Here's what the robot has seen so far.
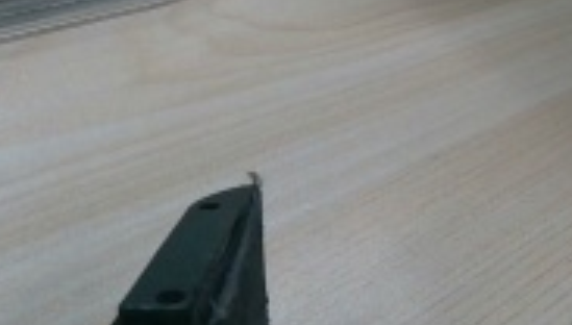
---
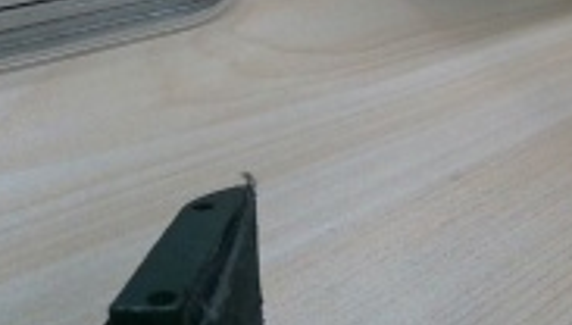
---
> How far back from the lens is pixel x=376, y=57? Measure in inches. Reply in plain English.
Close to 7.8 inches.
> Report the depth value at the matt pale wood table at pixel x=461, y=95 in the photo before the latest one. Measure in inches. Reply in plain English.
Depth: 7.3 inches.
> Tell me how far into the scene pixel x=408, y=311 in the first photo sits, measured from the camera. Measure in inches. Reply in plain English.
Roughly 5.5 inches from the viewpoint.
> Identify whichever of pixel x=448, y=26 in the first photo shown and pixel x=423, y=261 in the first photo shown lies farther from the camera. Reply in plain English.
Pixel x=448, y=26 in the first photo shown sits farther back.
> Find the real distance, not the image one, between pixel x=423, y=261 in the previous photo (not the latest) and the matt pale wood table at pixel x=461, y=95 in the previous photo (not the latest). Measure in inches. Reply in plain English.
Close to 2.3 inches.
